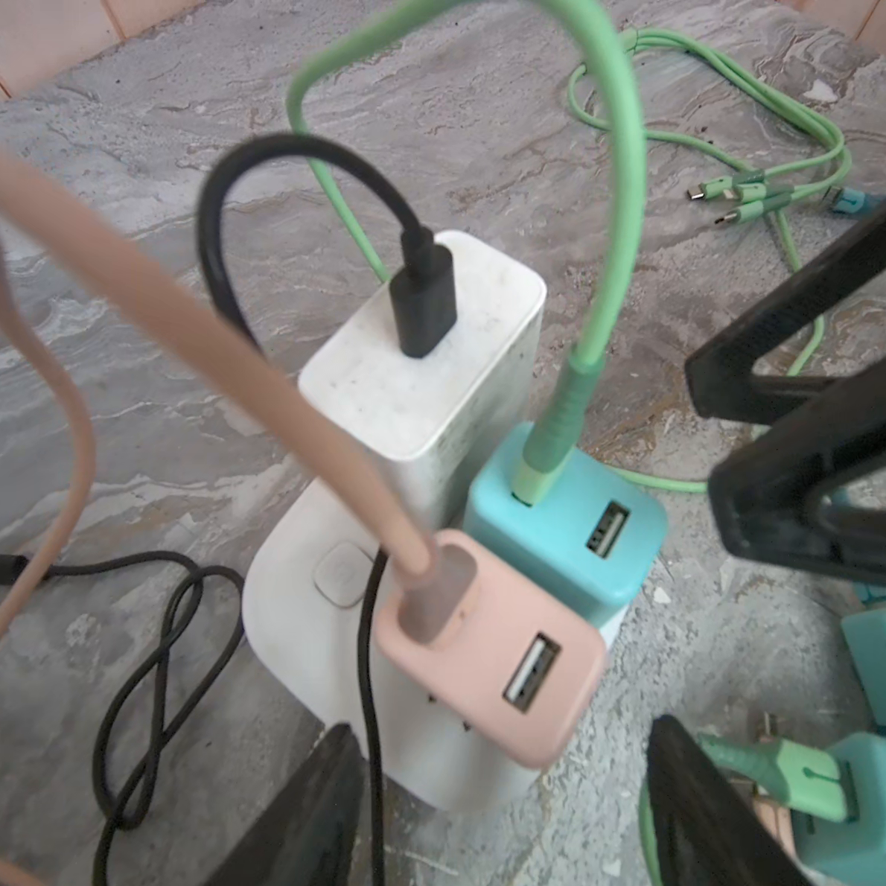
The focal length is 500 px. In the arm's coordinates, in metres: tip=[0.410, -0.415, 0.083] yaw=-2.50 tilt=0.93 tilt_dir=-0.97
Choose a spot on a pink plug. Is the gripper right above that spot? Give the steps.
Pink plug: pixel (491, 665)
Spot straight below the gripper: (500, 747)
Gap right in the picture ~ -0.002 m
Gap up in the picture ~ 0.013 m
Picture right, in the arm's axes = (cos(yaw), sin(yaw)) = (cos(-2.50), sin(-2.50)) = (-0.801, -0.598)
Picture up, in the arm's axes = (-sin(yaw), cos(yaw)) = (0.598, -0.801)
Move = gap right * picture right + gap up * picture up = -0.002 * (-0.801, -0.598) + 0.013 * (0.598, -0.801) = (0.009, -0.009) m
New position = tip + move = (0.410, -0.415) + (0.009, -0.009) = (0.419, -0.424) m
Distance to move = sqrt(0.009**2 + (-0.009)**2) = 0.013 m
Lined up (within 0.02 m)? 0.013 < 0.02, so yes
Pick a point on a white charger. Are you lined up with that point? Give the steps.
White charger: pixel (421, 371)
Spot straight below the gripper: (500, 747)
Gap right in the picture ~ -0.017 m
Gap up in the picture ~ 0.064 m
Picture right, in the arm's axes = (cos(yaw), sin(yaw)) = (cos(-2.50), sin(-2.50)) = (-0.801, -0.598)
Picture up, in the arm's axes = (-sin(yaw), cos(yaw)) = (0.598, -0.801)
Move = gap right * picture right + gap up * picture up = -0.017 * (-0.801, -0.598) + 0.064 * (0.598, -0.801) = (0.052, -0.041) m
New position = tip + move = (0.410, -0.415) + (0.052, -0.041) = (0.462, -0.456) m
Distance to move = sqrt(0.052**2 + (-0.041)**2) = 0.066 m
Lined up (within 0.02 m)? 0.066 >= 0.02, so no
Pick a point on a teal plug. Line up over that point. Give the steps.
Teal plug: pixel (567, 533)
Spot straight below the gripper: (500, 747)
Gap right in the picture ~ 0.013 m
Gap up in the picture ~ 0.036 m
Picture right, in the arm's axes = (cos(yaw), sin(yaw)) = (cos(-2.50), sin(-2.50)) = (-0.801, -0.598)
Picture up, in the arm's axes = (-sin(yaw), cos(yaw)) = (0.598, -0.801)
Move = gap right * picture right + gap up * picture up = 0.013 * (-0.801, -0.598) + 0.036 * (0.598, -0.801) = (0.011, -0.037) m
New position = tip + move = (0.410, -0.415) + (0.011, -0.037) = (0.421, -0.452) m
Distance to move = sqrt(0.011**2 + (-0.037)**2) = 0.039 m
Already lined up (within 0.02 m)? 0.039 >= 0.02, so no
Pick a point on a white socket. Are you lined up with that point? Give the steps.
White socket: pixel (305, 619)
Spot straight below the gripper: (500, 747)
Gap right in the picture ~ -0.051 m
Gap up in the picture ~ 0.028 m
Picture right, in the arm's axes = (cos(yaw), sin(yaw)) = (cos(-2.50), sin(-2.50)) = (-0.801, -0.598)
Picture up, in the arm's axes = (-sin(yaw), cos(yaw)) = (0.598, -0.801)
Move = gap right * picture right + gap up * picture up = -0.051 * (-0.801, -0.598) + 0.028 * (0.598, -0.801) = (0.058, 0.008) m
New position = tip + move = (0.410, -0.415) + (0.058, 0.008) = (0.468, -0.407) m
Distance to move = sqrt(0.058**2 + 0.008**2) = 0.059 m
Lined up (within 0.02 m)? 0.059 >= 0.02, so no
